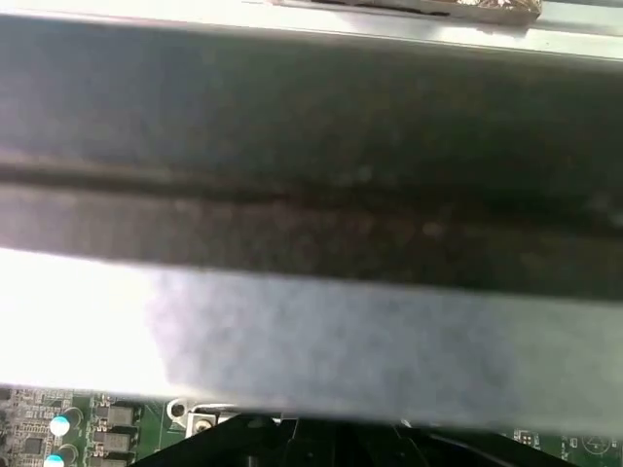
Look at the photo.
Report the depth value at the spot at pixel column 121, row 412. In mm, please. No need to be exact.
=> Roughly 155 mm from the viewpoint.
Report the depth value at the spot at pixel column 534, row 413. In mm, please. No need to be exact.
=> Roughly 149 mm from the viewpoint.
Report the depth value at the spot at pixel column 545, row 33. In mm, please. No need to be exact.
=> Roughly 206 mm from the viewpoint.
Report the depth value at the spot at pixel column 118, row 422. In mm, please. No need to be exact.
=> Roughly 155 mm from the viewpoint.
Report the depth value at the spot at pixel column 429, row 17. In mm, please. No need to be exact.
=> Roughly 204 mm from the viewpoint.
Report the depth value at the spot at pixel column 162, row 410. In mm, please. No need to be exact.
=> Roughly 162 mm from the viewpoint.
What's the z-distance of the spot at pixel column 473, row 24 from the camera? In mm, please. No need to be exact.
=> The camera is 204 mm from the spot at pixel column 473, row 24.
